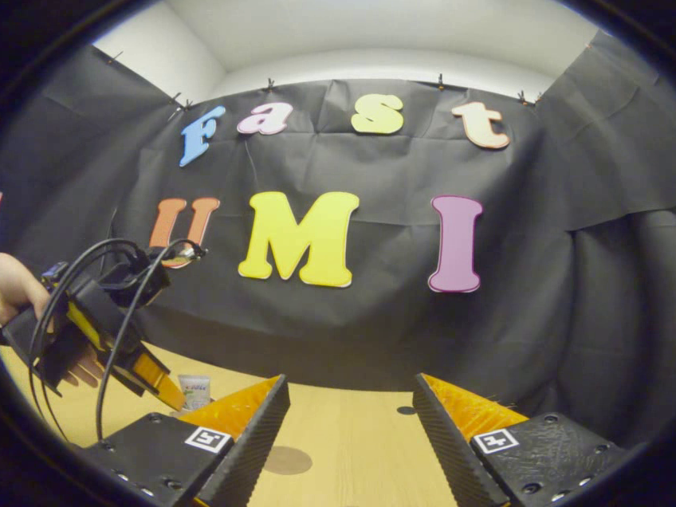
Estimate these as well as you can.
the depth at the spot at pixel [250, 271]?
0.767 m

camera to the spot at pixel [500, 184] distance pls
0.659 m

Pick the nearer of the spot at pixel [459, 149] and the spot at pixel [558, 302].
the spot at pixel [558, 302]

